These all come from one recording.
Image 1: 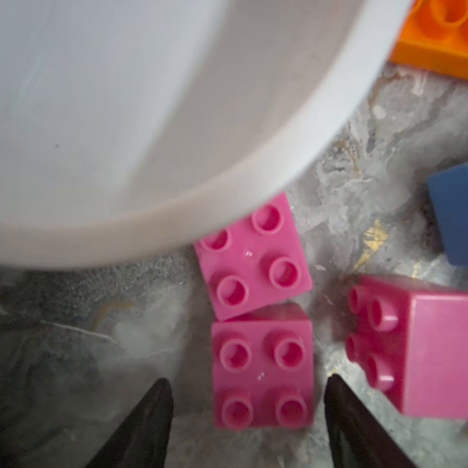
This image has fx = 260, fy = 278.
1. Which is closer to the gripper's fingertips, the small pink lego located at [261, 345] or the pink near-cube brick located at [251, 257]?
small pink lego
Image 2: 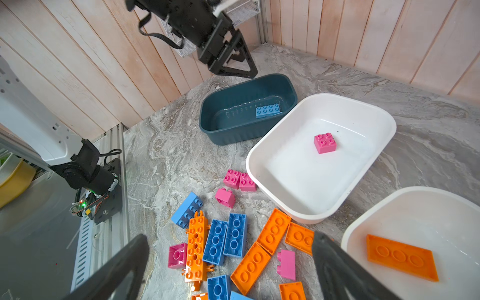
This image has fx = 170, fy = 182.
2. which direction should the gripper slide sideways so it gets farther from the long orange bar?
right
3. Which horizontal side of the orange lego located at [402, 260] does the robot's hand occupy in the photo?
left
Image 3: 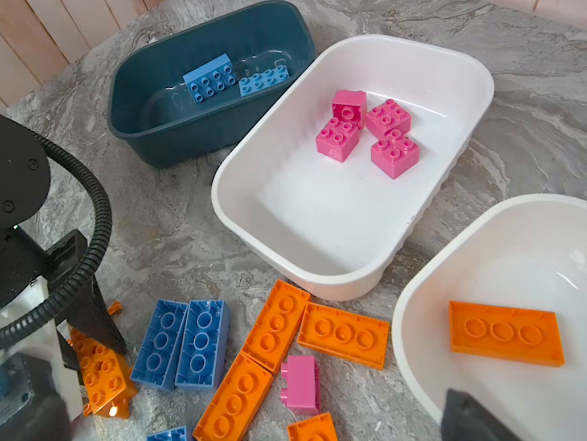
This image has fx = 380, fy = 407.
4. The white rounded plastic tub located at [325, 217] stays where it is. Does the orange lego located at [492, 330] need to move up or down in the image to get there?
up
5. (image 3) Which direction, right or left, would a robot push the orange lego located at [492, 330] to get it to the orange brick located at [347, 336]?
left
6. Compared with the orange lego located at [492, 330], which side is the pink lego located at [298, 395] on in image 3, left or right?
left
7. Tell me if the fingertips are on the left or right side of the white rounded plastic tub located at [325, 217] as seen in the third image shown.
left
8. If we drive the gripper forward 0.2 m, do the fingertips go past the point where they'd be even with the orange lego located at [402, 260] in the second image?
Yep.
